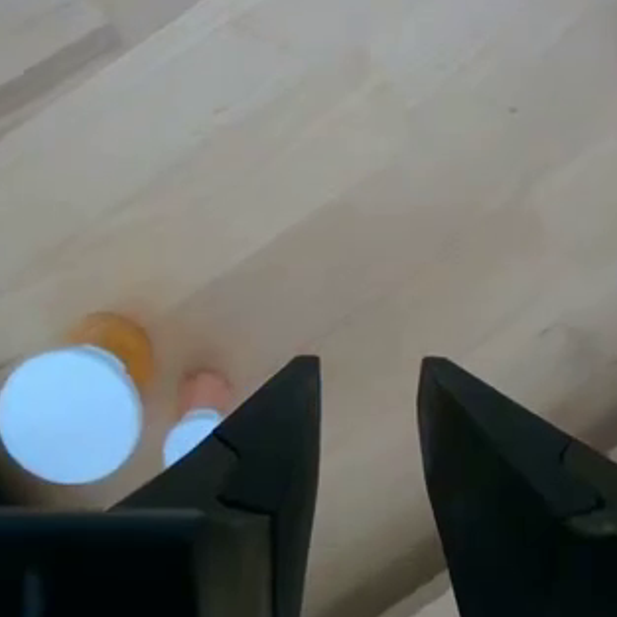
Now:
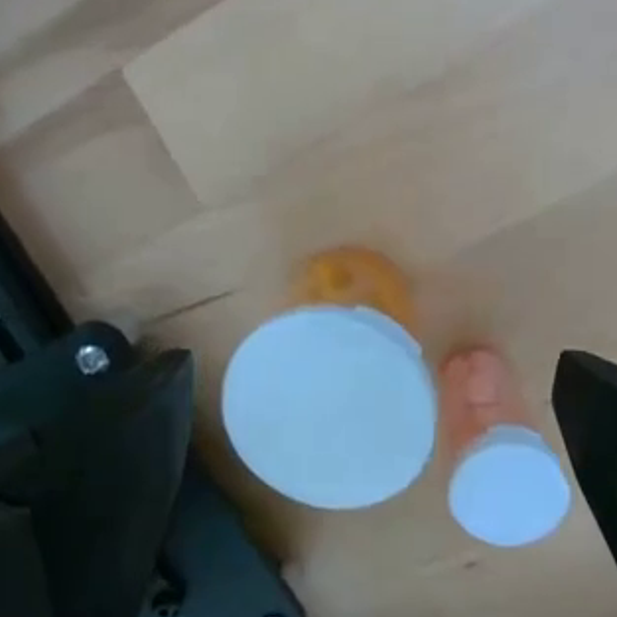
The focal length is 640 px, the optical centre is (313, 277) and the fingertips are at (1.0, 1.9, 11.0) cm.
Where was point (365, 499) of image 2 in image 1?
[95, 476]
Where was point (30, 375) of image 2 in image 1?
out of view
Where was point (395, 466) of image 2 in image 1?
[116, 446]
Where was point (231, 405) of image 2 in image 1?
[3, 425]
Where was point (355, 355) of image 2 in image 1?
[81, 380]
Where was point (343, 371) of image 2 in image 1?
[75, 389]
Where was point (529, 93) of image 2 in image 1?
[211, 191]
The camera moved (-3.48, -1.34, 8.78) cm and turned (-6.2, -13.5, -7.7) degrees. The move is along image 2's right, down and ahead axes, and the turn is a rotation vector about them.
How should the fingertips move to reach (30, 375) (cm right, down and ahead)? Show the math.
Same point in image 1: out of view, so can't triangulate
Estimated depth ≈ 19.0 cm
Right of the camera = (x − centre x) × depth ÷ focal length = (30 − 313) × 19.0 ÷ 640 = -8.4 cm
Down from the camera = (y − centre y) × depth ÷ focal length = (375 − 277) × 19.0 ÷ 640 = 2.9 cm
Offset = (right, down, depth) − fingertips = (-8.4, 2.9, 19.0) − (1.0, 1.9, 11.0) = (-9.4, 1.0, 8.0) cm
Between the fingers? no
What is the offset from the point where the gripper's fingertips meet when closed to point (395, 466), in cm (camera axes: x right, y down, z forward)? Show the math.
Same point in image 1: (116, 446)
Lens distortion: small
Without the rotation = (116, 446) rotated by (6.2, 13.5, 7.7) degrees = (260, 352)
Disparity in x = 260 − 395 = -135 px
Pixels from centre = 260 − 313 = -53 px
Depth = (focal length × move right − pixels from centre × move ahead) ÷ disparity = (640 × (-3.48) − (-53) × 8.78) ÷ (-135) = (-2227.2 − (-465.34)) ÷ (-135) = -1761.86 ÷ (-135) = 13.1 cm
Right of the camera = (x − centre x) × depth ÷ focal length = (395 − 313) × 13.1 ÷ 640 = 1.7 cm
Down from the camera = (y − centre y) × depth ÷ focal length = (466 − 277) × 13.1 ÷ 640 = 3.9 cm
Offset = (right, down, depth) − fingertips = (1.7, 3.9, 13.1) − (1.0, 1.9, 11.0) = (0.7, 2.0, 2.1) cm
Between the fingers? no
